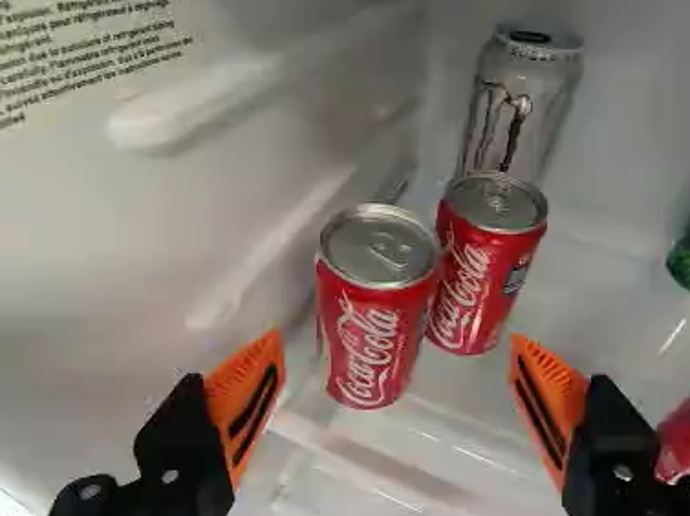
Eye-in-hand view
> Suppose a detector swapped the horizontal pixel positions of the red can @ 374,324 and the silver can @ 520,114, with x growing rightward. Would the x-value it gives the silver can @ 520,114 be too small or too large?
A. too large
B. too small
B. too small
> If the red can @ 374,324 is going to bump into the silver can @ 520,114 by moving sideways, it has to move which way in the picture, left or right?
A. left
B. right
B. right
